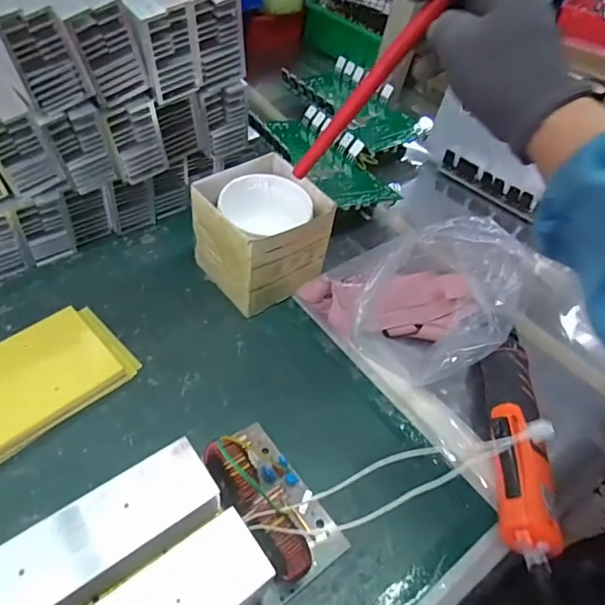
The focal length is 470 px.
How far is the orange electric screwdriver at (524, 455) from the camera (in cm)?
39.8
